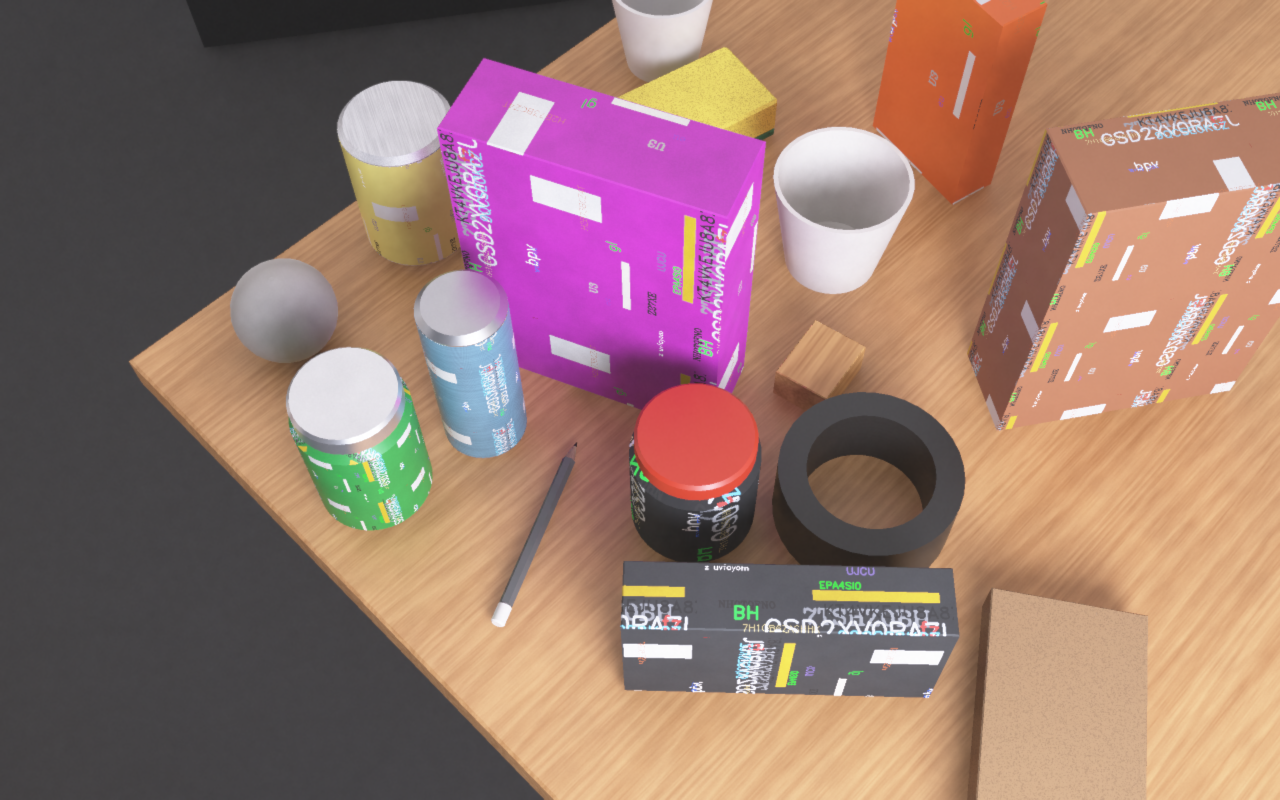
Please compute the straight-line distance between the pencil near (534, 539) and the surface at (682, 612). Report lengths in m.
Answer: 0.148
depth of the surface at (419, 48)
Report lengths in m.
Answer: 2.095
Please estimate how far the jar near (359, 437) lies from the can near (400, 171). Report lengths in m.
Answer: 0.198
